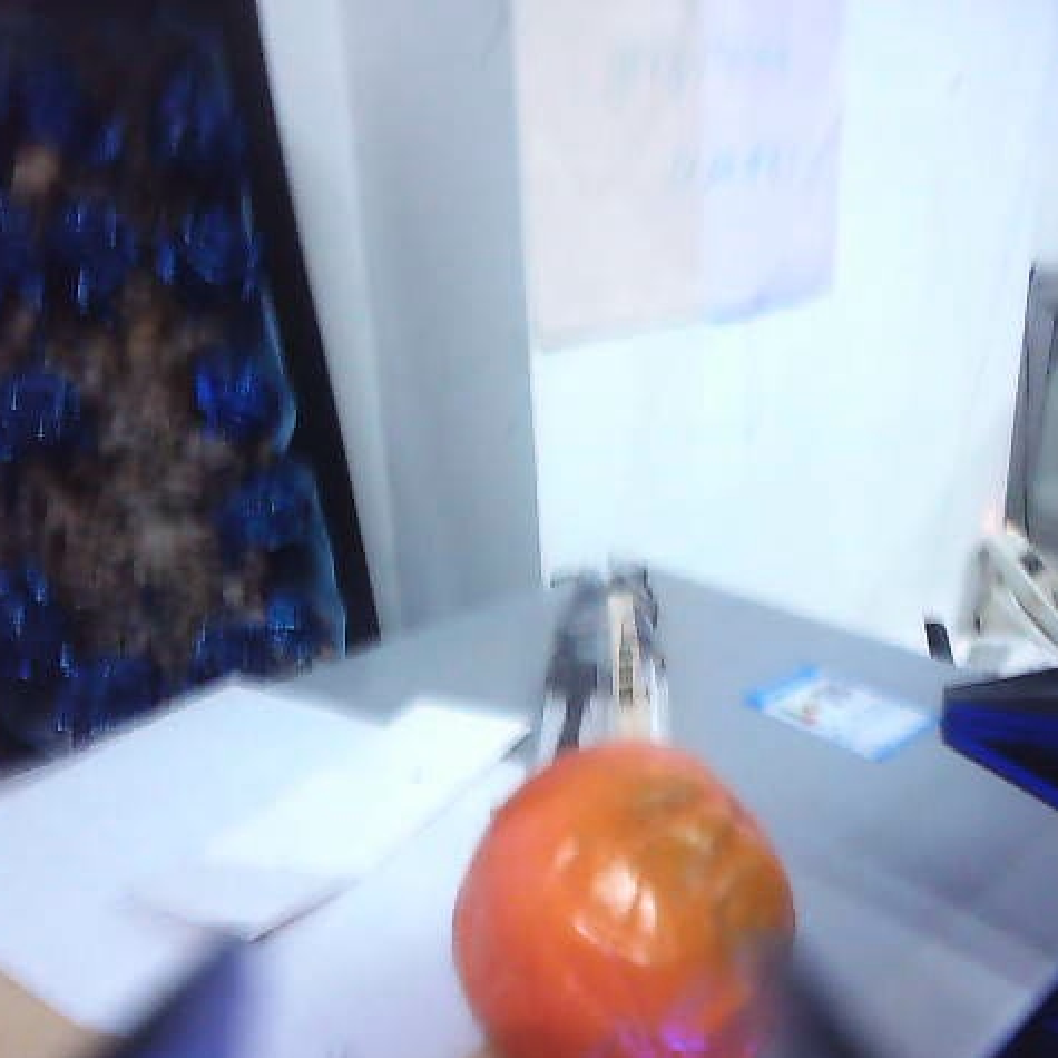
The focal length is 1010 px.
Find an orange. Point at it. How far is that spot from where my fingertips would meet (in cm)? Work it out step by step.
Where the fingertips would meet: pixel (499, 942), depth ~ 9.5 cm
Orange: pixel (624, 903), depth ~ 20.1 cm
Forward = object depth - fingertip depth = 20.1 - 9.5 = 10.6 cm
Right of the fingertips ~ 1.4 cm
Down from the fingertips ~ 3.5 cm
Distance = sqrt(forward**2 + right**2 + down**2) = sqrt(10.6**2 + 1.4**2 + 3.5**2) = 11.3 cm
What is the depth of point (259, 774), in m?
0.367
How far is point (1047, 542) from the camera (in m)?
1.208
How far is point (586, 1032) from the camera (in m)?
0.198
